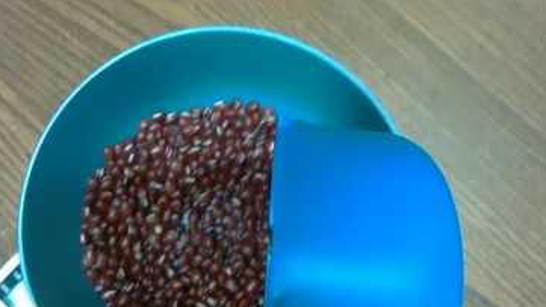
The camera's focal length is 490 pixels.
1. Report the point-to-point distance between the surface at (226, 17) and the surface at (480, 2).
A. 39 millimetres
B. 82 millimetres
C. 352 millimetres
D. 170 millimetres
D.
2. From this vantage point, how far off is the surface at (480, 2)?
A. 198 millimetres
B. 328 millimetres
B.
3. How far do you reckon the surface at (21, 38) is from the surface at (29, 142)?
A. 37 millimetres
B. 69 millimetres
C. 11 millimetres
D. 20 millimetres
B.
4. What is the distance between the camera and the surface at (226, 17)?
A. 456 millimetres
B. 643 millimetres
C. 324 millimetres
C.
